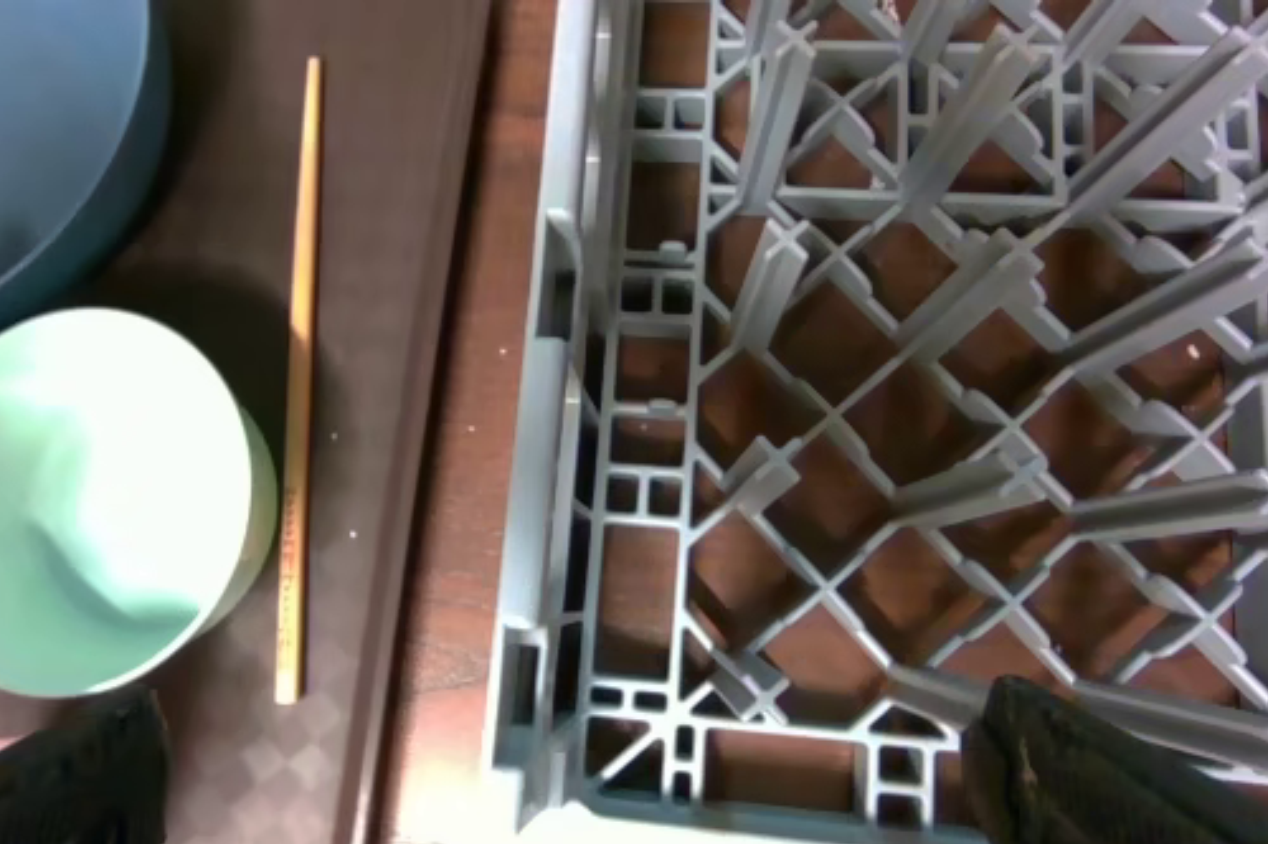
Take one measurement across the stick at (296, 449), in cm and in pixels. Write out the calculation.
Real span ≈ 24.1 cm
Edge pixels: (289, 703), (309, 57)
Apparent span = sqrt((309 - 289)^2 + (703 - 57)^2) = 646 px
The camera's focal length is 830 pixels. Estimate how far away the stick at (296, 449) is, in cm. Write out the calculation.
Depth = focal length * real span / apparent span = 830 * 24.1 / 646 = 31.0 cm
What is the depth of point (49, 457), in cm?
28.4
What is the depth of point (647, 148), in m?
0.286
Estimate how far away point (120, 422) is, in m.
0.287
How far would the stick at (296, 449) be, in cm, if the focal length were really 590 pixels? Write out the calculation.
Depth = focal length * real span / apparent span = 590 * 24.1 / 646 = 22.0 cm
